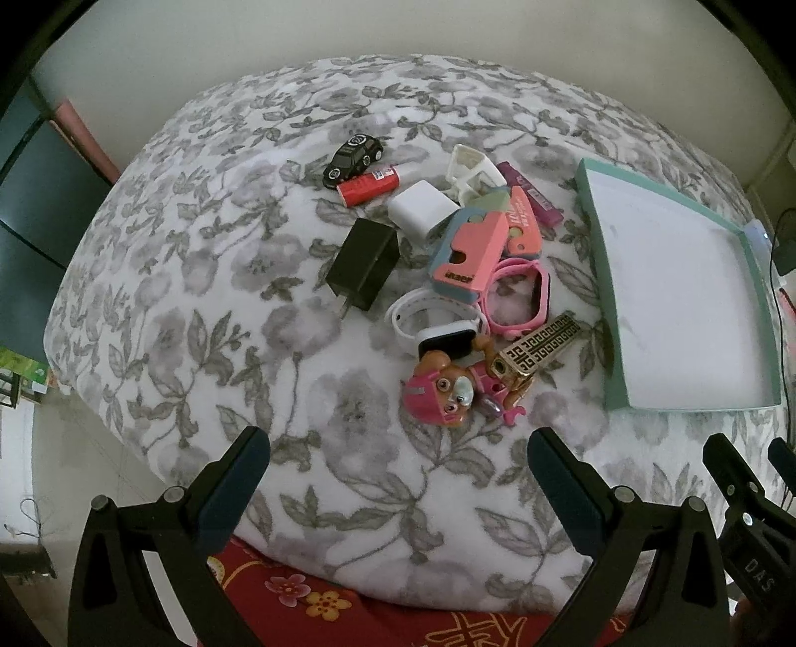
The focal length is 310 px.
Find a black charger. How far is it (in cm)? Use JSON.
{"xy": [363, 271], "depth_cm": 18.9}
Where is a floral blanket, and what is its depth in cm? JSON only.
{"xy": [209, 319], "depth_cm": 23.5}
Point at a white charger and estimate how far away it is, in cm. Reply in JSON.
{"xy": [421, 209], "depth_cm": 21.3}
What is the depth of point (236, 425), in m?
0.206
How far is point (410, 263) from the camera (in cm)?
22.9
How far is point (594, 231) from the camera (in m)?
0.201
